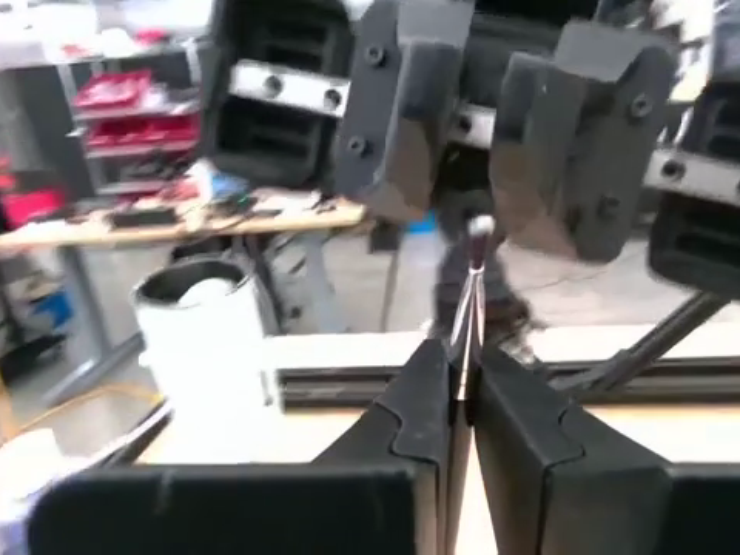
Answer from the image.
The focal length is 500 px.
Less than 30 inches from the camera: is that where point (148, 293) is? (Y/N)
Y
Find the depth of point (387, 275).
134.0 inches
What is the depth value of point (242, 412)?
20.5 inches
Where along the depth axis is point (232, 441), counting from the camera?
21.0 inches
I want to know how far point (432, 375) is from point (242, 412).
18.6 inches
